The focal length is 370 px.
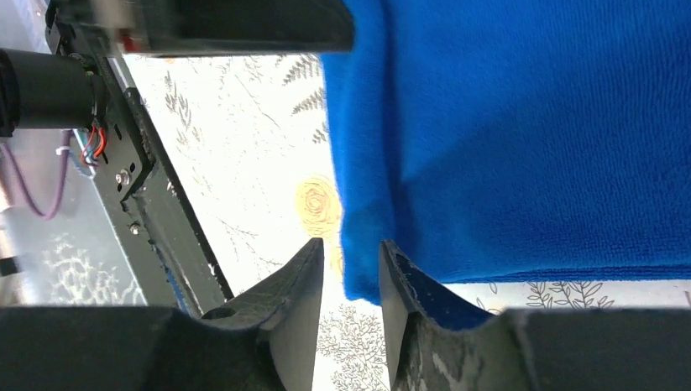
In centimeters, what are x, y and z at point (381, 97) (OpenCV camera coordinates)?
(1.6, -4.3, 15.9)

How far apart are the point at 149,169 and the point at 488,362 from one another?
1.102 feet

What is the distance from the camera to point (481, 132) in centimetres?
14.2

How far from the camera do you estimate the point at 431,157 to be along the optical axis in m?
0.153

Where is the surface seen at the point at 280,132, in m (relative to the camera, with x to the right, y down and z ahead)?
(-0.040, -0.038, 0.225)

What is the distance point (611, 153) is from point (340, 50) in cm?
10.9

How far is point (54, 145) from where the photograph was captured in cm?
43.1

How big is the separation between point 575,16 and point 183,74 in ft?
0.815

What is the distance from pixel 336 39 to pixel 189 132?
0.171 m

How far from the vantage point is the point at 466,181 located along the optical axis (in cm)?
14.7

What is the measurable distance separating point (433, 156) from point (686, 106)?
8.1 cm

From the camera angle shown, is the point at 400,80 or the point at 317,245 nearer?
the point at 317,245

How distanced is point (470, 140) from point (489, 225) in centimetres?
3.5

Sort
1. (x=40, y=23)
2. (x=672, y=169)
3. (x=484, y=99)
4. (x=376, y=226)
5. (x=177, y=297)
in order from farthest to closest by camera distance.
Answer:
(x=40, y=23), (x=177, y=297), (x=376, y=226), (x=484, y=99), (x=672, y=169)

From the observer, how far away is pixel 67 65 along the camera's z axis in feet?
1.008

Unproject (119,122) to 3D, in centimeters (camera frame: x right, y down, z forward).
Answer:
(-19.5, -6.3, 31.7)

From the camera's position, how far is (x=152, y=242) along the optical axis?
0.330 meters

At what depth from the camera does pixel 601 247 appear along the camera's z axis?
0.411 feet

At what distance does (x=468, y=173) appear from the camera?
14.6 cm

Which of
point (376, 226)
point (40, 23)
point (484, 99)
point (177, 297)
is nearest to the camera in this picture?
point (484, 99)

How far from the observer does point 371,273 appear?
17.0cm

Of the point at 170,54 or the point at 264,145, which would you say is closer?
the point at 170,54

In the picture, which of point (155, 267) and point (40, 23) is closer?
point (155, 267)
